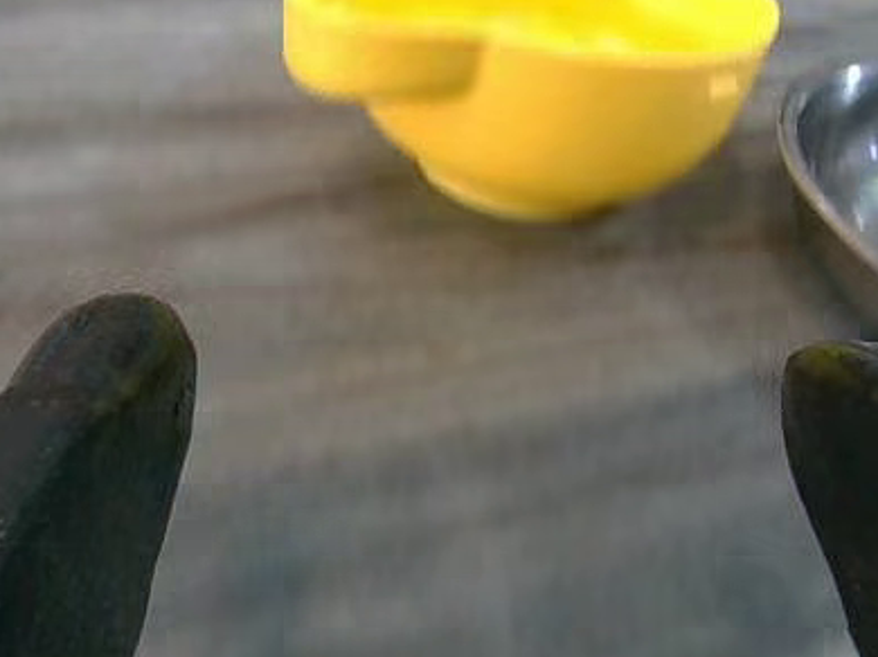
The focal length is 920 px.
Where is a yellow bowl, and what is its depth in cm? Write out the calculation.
Position in the image: (476, 39)
Edge pixels: (285, 25), (747, 88)
Size in pixels = √((747 − 285)² + (88 − 25)²) = 466 px
True size ≈ 9.9 cm
Depth = focal length × true size / size in pixels = 920 × 9.9 / 466 = 19.5 cm
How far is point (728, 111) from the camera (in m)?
0.20
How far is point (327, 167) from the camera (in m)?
0.22
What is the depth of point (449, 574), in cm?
14.1
